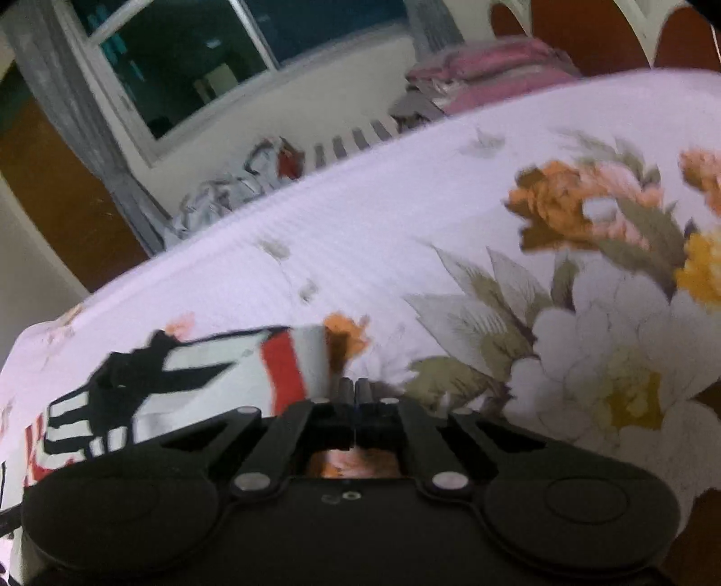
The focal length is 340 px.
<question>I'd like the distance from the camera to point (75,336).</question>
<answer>43.2 cm</answer>
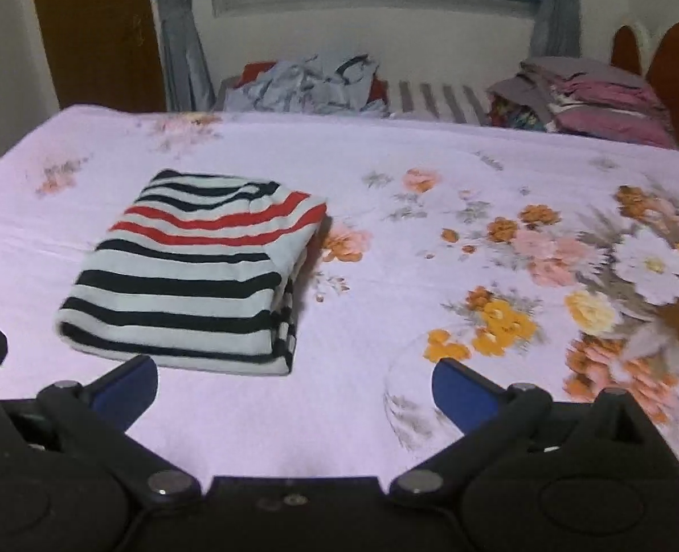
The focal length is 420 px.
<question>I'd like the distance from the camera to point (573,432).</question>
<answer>6.8 cm</answer>
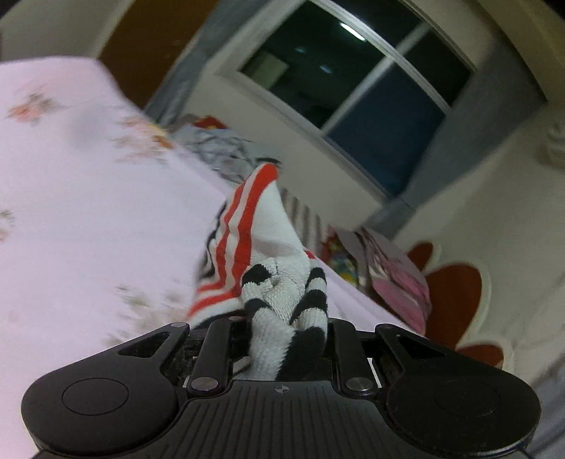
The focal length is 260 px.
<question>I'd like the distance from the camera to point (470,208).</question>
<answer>171.8 cm</answer>
